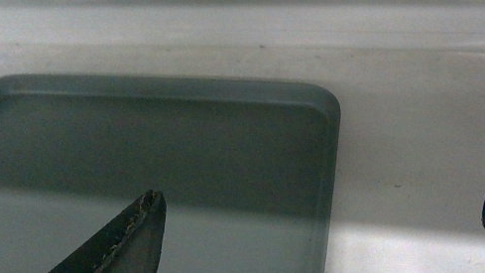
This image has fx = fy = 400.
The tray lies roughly 20.7 cm from the fingertips.
